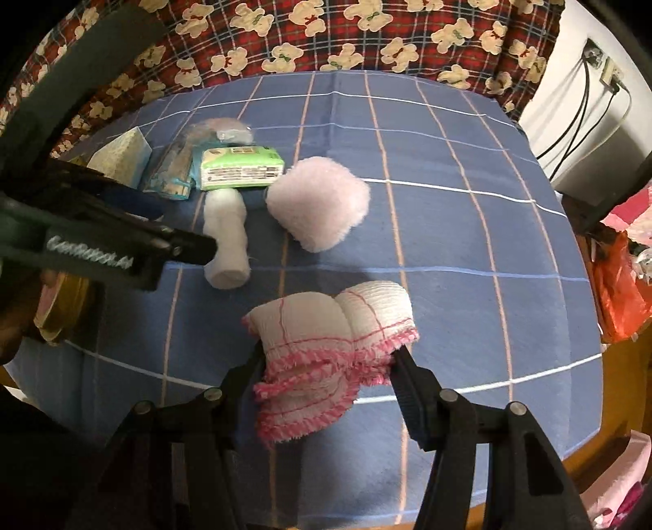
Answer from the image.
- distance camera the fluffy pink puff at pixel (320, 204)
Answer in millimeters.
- 169 mm.
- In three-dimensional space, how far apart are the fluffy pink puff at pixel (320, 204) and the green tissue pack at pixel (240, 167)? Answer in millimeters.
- 73 mm.
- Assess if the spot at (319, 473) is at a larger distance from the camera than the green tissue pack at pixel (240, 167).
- Nope.
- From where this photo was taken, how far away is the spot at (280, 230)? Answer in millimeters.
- 201 mm.
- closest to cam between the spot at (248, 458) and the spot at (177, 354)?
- The spot at (248, 458).
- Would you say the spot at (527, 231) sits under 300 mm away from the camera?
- Yep.
